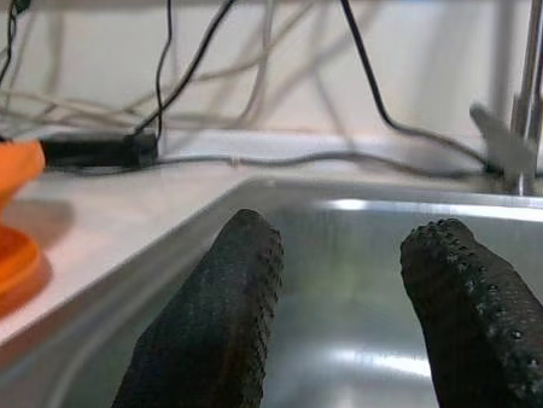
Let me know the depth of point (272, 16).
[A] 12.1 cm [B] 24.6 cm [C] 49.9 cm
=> C
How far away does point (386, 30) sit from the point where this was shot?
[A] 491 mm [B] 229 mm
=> A
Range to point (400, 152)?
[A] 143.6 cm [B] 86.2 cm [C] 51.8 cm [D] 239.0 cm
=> C
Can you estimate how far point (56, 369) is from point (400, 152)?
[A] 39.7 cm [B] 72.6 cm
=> A
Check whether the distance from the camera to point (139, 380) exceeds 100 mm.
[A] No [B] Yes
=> A
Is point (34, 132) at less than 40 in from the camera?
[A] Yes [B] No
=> A
